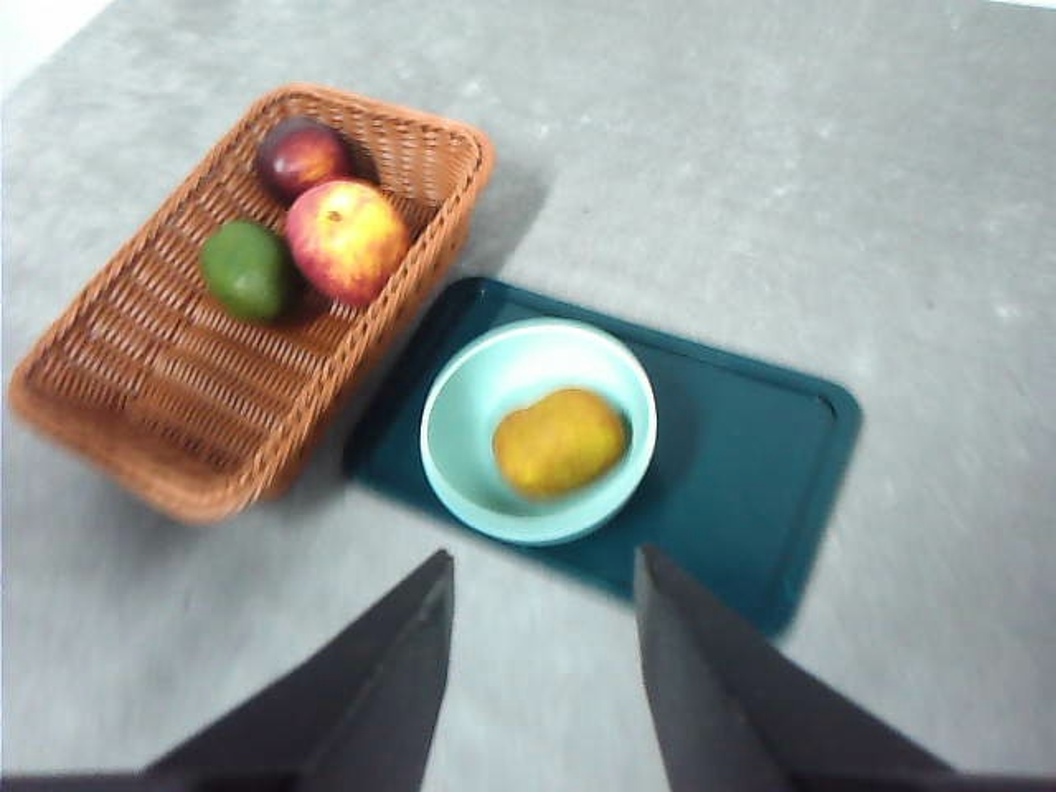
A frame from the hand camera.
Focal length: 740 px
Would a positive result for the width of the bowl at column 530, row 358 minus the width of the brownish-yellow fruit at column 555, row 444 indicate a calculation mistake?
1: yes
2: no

2

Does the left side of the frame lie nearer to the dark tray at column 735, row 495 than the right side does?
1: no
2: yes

1

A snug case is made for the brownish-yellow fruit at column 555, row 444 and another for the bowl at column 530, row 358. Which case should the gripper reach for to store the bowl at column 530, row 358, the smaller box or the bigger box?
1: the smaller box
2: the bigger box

2

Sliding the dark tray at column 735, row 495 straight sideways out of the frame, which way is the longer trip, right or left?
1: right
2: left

2

